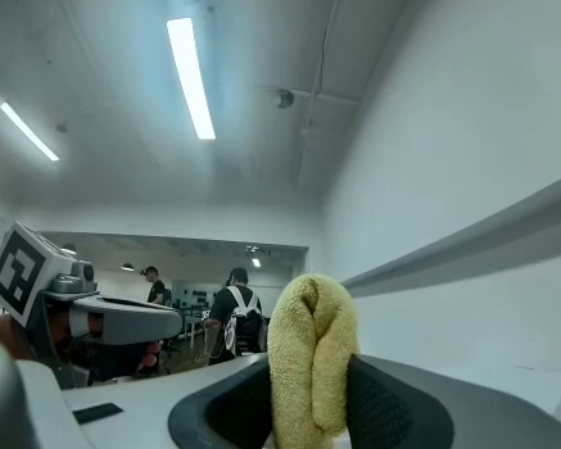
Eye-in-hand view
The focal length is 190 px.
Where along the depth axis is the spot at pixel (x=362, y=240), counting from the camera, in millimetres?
1401
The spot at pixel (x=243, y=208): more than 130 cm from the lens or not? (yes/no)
yes
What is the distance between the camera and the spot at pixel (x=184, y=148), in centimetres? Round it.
252
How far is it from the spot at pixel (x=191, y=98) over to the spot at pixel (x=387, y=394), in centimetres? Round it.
211
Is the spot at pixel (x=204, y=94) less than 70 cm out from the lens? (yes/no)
no
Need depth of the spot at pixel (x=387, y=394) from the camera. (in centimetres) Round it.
5
